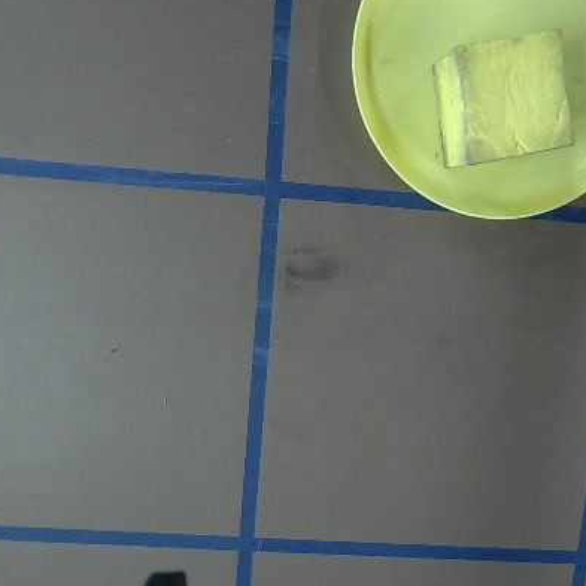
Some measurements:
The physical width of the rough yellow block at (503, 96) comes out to 2.7 in.
